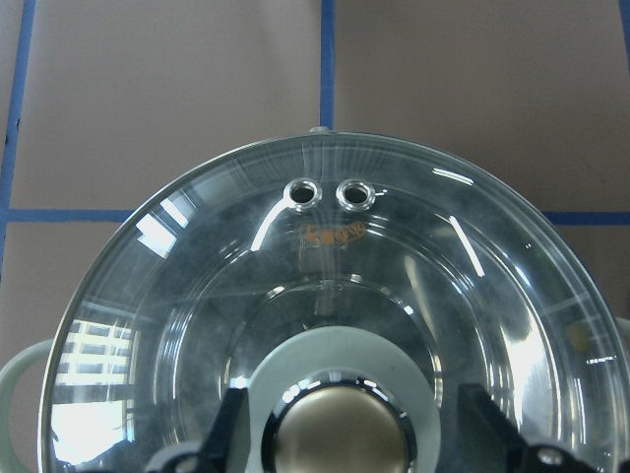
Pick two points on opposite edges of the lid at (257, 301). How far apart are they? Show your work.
True size: about 21.6 cm
Opposite edges: (70, 302), (601, 300)
Size in the image = sqrt((601 - 70)^2 + (302 - 300)^2) = 531 px
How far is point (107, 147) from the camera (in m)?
0.347
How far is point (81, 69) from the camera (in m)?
0.358
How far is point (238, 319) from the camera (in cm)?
20.5
